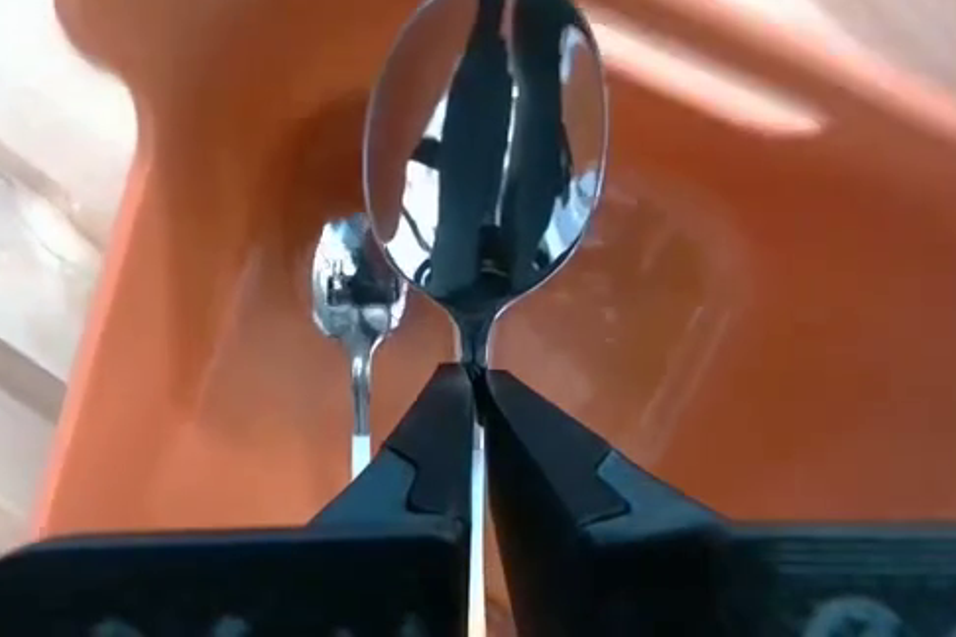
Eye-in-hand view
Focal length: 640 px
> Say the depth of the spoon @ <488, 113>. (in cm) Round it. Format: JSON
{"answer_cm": 9}
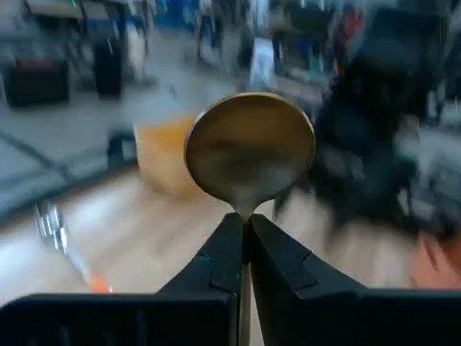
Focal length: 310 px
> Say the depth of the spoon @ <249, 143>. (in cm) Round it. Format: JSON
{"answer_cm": 11}
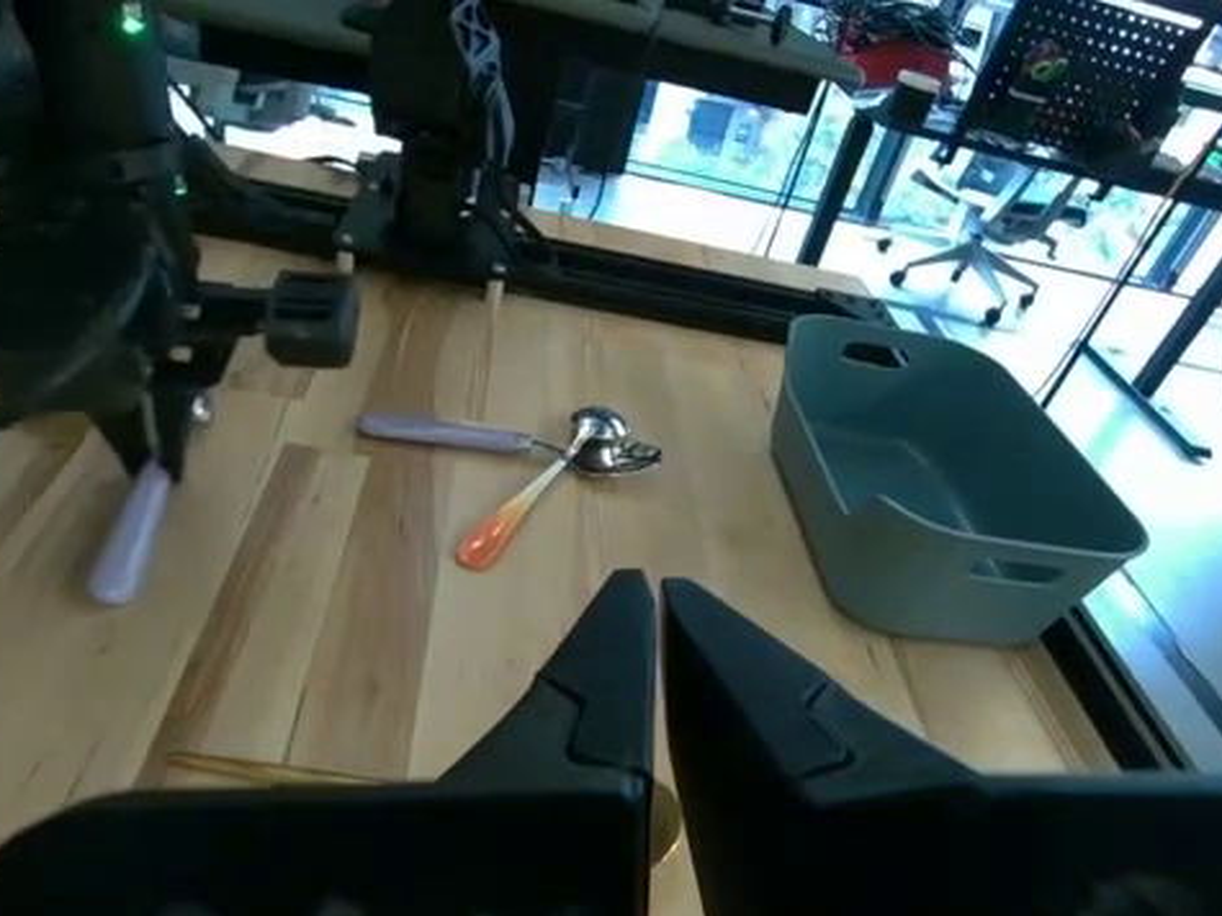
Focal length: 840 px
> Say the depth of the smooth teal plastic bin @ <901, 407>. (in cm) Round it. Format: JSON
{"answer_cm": 55}
